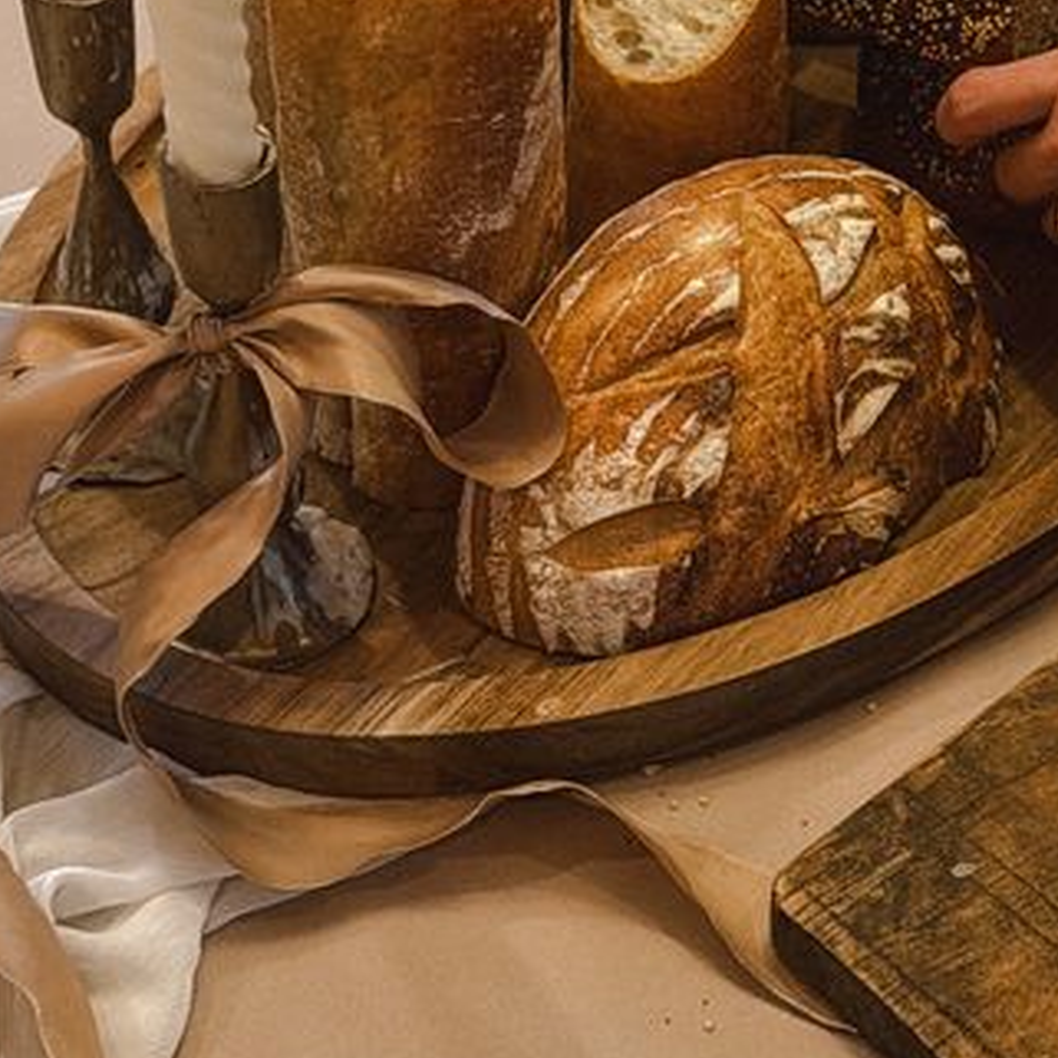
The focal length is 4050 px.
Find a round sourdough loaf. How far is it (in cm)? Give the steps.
Position in the image: (736, 407)
Opposite edges: (499, 631), (940, 215)
Apparent size = sqrt((940 - 499)^2 + (631 - 215)^2) = 606 px
True size ≈ 16.6 cm
Distance = focal length * true size / apparent size = 4050 * 16.6 / 606 = 110.9 cm
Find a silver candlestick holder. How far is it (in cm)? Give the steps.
Position in the image: (242, 436)
Opposite edges: (163, 153), (301, 660)
Apparent size = sqrt((301 - 163)^2 + (660 - 153)^2) = 525 px
True size ≈ 14.5 cm
Distance = focal length * true size / apparent size = 4050 * 14.5 / 525 = 111.9 cm
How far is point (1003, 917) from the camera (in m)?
1.068
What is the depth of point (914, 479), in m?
1.147
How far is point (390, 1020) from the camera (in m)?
1.070
